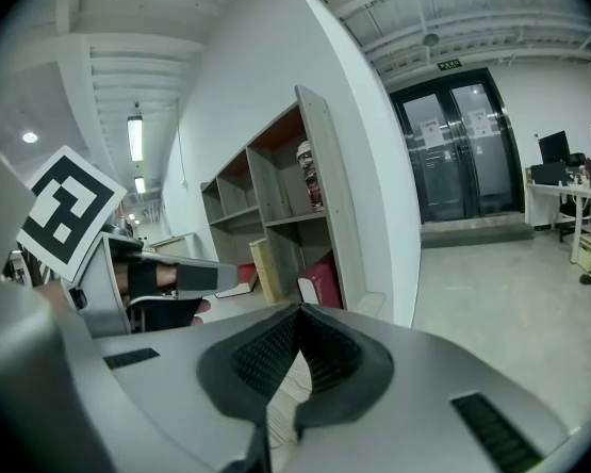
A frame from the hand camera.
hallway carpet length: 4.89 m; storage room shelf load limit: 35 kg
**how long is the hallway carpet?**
4.89 m

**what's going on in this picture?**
it's a fisheye view from a gripper in an indoor workspace, with a shelf unit against a white wall, a black and white square marker on the left and a desk with a monitor off to the right.

**Of the maroon book located at (325, 278) and point (405, 287), is the latter farther from the camera? Return JSON.**
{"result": true}

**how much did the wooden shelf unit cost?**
i can't tell what the shelf cost from a photo.

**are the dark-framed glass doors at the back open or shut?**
the glass doors are shut.

